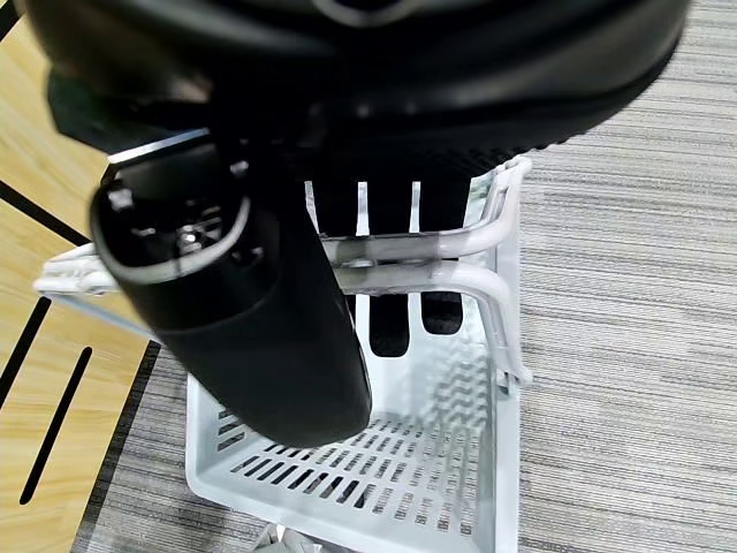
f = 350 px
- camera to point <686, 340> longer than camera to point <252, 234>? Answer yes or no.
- Yes
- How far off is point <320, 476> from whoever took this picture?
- Roughly 31.4 centimeters
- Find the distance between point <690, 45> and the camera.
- Roughly 81.2 centimeters
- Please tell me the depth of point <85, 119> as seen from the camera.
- Roughly 4.8 centimeters
